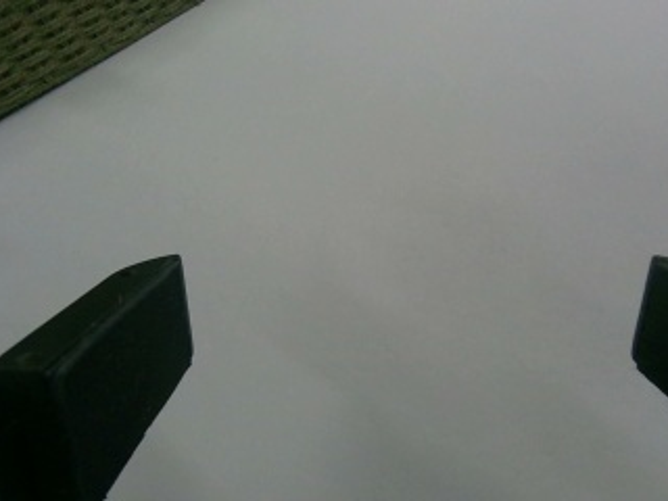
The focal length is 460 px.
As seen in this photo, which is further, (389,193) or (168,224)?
(168,224)

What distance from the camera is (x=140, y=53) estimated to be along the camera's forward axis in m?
0.403

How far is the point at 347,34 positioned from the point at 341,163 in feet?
0.488

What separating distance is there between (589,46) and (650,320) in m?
0.287

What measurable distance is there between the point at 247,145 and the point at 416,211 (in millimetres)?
129

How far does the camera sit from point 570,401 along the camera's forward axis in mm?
173

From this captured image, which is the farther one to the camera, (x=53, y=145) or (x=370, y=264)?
(x=53, y=145)

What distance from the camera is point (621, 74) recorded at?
27.7 centimetres

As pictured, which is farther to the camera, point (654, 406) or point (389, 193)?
point (389, 193)

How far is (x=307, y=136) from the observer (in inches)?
11.76

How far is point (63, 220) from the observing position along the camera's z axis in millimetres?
295

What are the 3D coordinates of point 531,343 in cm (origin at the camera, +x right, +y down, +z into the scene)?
(8.5, 4.0, 19.0)

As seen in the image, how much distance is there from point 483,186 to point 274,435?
164 millimetres

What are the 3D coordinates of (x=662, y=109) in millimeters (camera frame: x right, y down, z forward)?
(194, -83, 253)

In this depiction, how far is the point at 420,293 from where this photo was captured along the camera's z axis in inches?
8.47

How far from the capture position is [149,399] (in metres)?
0.077

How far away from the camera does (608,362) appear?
17.8 centimetres

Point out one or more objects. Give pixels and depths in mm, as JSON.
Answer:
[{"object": "basket", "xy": [28, 53], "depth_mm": 369}]
